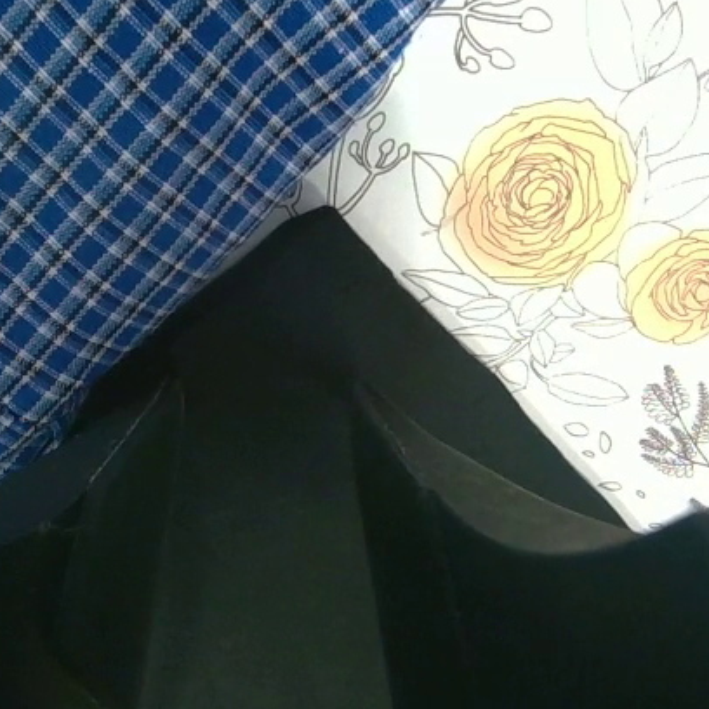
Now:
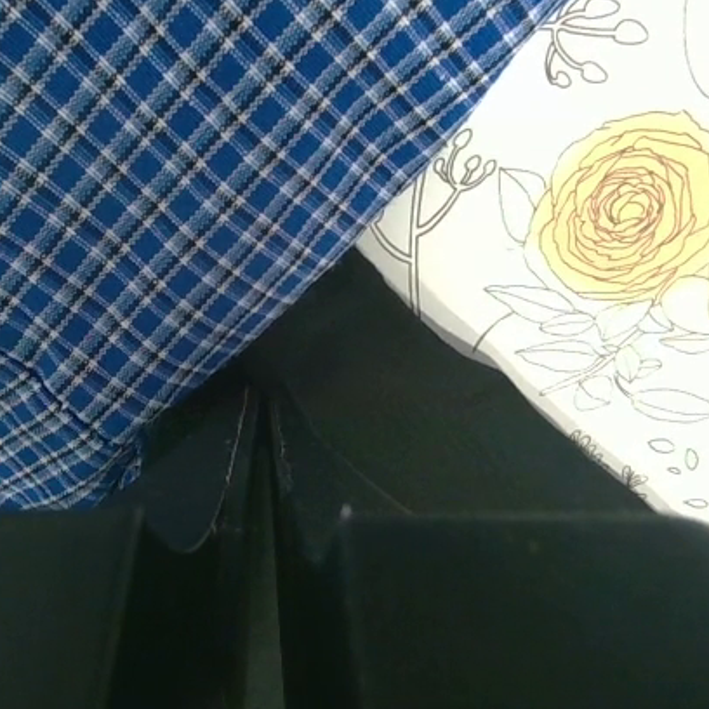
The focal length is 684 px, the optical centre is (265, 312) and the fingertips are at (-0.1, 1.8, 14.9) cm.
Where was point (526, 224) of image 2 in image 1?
[441, 208]
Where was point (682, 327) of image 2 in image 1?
[592, 312]
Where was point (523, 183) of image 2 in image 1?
[437, 167]
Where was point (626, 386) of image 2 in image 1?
[541, 370]
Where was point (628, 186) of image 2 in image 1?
[537, 172]
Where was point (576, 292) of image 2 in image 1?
[490, 277]
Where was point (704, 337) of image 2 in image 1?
[614, 322]
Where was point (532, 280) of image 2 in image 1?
[448, 264]
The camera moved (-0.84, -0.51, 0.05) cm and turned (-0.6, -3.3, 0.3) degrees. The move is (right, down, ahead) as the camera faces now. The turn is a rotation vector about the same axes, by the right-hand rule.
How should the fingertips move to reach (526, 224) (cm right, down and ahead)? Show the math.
Same point in image 1: (441, 208)
Lens distortion: small
Corrected for the turn = (441, 208) rotated by (0.6, 3.3, -0.3) degrees = (483, 198)
Disparity in x = 483 − 526 = -43 px
Pixels from centre = 483 − 265 = 218 px
Depth = (focal length × move right − pixels from centre × move ahead) ÷ disparity = (684 × (-0.84) − 218 × 0.05) ÷ (-43) = (-574.56 − 10.9) ÷ (-43) = -585.46 ÷ (-43) = 13.6 cm
Right of the camera = (x − centre x) × depth ÷ focal length = (526 − 265) × 13.6 ÷ 684 = 5.2 cm
Down from the camera = (y − centre y) × depth ÷ focal length = (224 − 312) × 13.6 ÷ 684 = -1.7 cm
From the fingertips = (right, down, depth) − fingertips = (5.2, -1.7, 13.6) − (-0.1, 1.8, 14.9) = (5.3, -3.5, -1.3) cm
If I closed now, would that point be between the fingertips? no
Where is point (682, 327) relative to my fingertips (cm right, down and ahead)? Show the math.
Same point in image 1: (592, 312)
Lens distortion: small
Corrected for the turn = (592, 312) rotated by (0.6, 3.3, -0.3) degrees = (642, 303)
Disparity in x = 642 − 682 = -40 px
Pixels from centre = 642 − 265 = 377 px
Depth = (focal length × move right − pixels from centre × move ahead) ÷ disparity = (684 × (-0.84) − 377 × 0.05) ÷ (-40) = (-574.56 − 18.85) ÷ (-40) = -593.41 ÷ (-40) = 14.8 cm
Right of the camera = (x − centre x) × depth ÷ focal length = (682 − 265) × 14.8 ÷ 684 = 9.0 cm
Down from the camera = (y − centre y) × depth ÷ focal length = (327 − 312) × 14.8 ÷ 684 = 0.3 cm
From the fingertips = (right, down, depth) − fingertips = (9.0, 0.3, 14.8) − (-0.1, 1.8, 14.9) = (9.1, -1.5, -0.1) cm
If I closed now, would that point be between the fingertips? no
